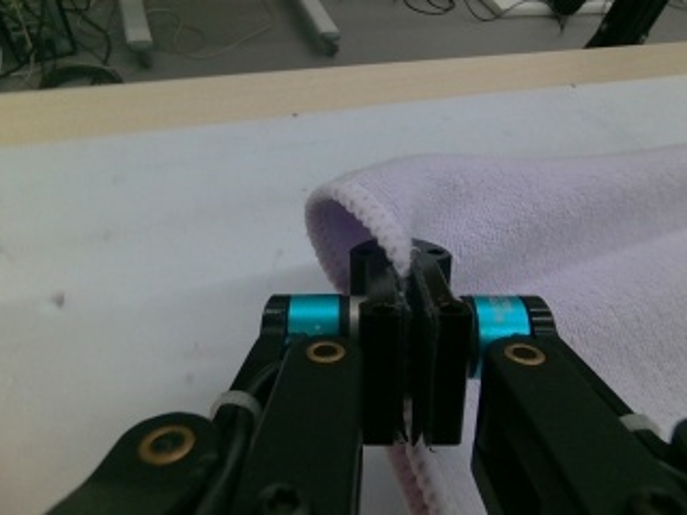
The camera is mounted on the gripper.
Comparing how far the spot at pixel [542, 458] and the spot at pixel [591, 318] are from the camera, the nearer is the spot at pixel [542, 458].
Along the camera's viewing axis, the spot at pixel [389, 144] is 25 cm out.
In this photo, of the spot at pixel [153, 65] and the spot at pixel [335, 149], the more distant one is the spot at pixel [153, 65].
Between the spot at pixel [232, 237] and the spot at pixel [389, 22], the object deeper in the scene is the spot at pixel [389, 22].
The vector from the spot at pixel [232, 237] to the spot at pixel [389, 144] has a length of 10 cm.
